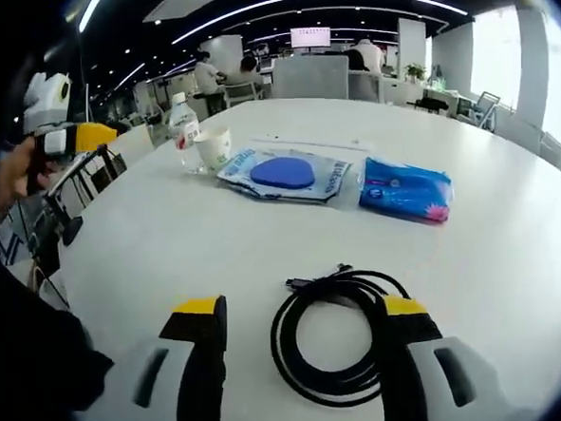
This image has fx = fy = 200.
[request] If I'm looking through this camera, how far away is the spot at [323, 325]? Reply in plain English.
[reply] Estimated at 15.5 cm.
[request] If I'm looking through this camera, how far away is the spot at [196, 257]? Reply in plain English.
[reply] Estimated at 23.5 cm.
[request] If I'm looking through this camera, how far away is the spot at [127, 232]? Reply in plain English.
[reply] Estimated at 29.0 cm.
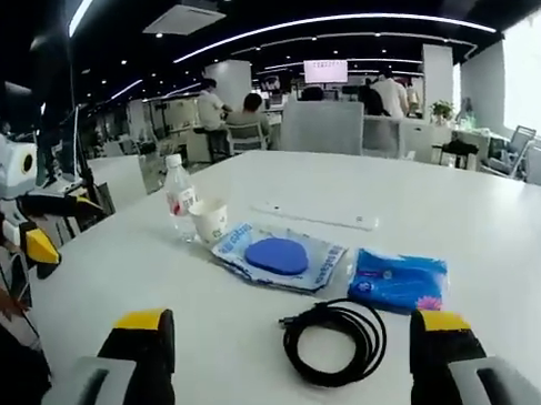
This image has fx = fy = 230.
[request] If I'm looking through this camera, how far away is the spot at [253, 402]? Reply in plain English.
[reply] Estimated at 17.4 cm.
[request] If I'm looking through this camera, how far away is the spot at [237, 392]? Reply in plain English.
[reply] Estimated at 18.6 cm.
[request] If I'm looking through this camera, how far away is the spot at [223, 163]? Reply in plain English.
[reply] Estimated at 107.8 cm.
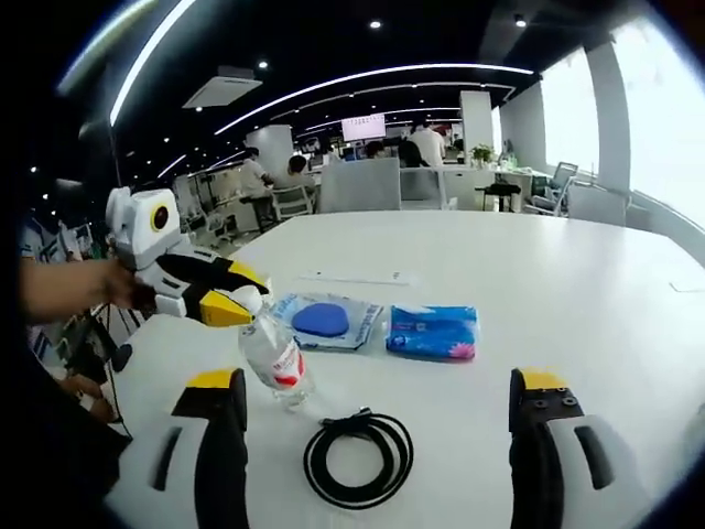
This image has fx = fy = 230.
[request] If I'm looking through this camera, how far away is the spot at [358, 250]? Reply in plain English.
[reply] Estimated at 69.4 cm.
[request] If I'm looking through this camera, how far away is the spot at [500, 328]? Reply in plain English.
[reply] Estimated at 34.4 cm.
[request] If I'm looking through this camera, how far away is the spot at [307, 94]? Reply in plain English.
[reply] Estimated at 379.6 cm.
